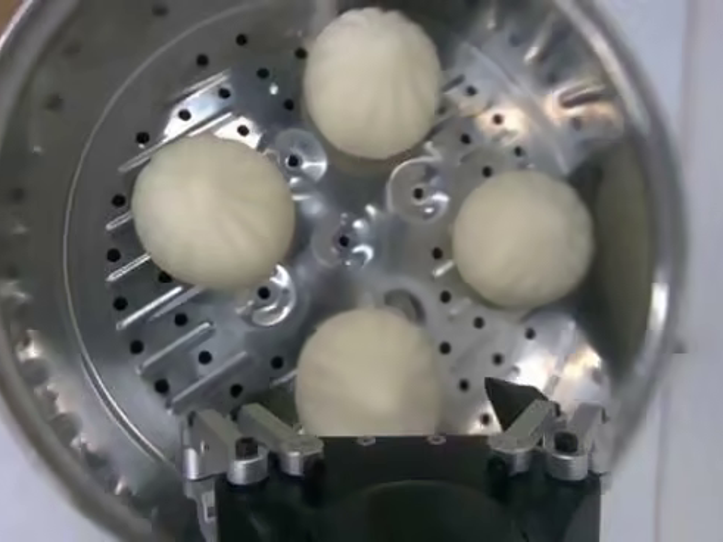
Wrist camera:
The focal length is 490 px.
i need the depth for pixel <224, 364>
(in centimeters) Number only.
25
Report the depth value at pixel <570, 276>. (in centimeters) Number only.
24
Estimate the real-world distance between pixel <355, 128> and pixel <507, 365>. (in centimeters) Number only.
15
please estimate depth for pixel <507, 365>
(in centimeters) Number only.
26
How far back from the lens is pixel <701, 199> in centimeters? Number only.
44
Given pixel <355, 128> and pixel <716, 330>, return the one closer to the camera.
pixel <355, 128>
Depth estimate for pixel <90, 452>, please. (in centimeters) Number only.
20
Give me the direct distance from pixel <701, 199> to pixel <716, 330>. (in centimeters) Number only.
12
